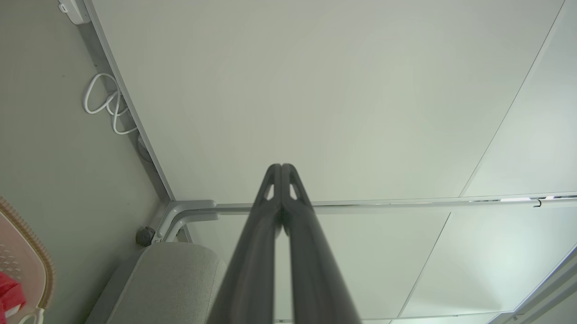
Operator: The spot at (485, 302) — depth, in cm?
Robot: It's about 140.3 centimeters away.
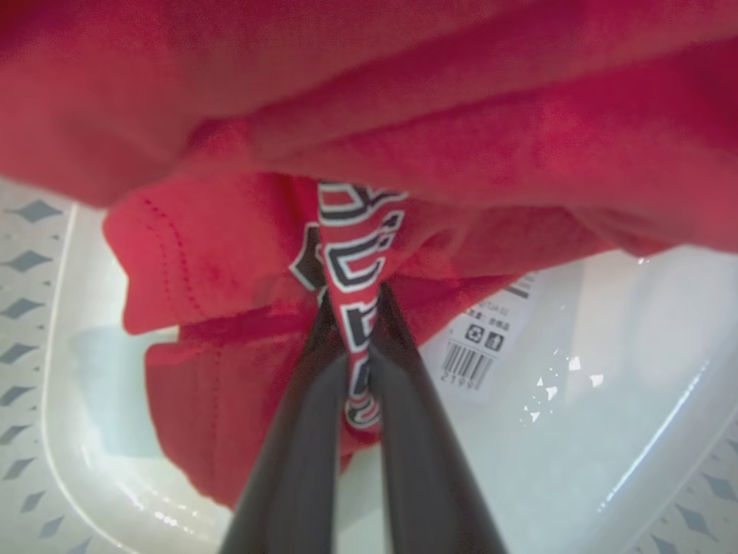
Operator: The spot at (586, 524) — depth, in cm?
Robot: It's about 11.9 centimeters away.
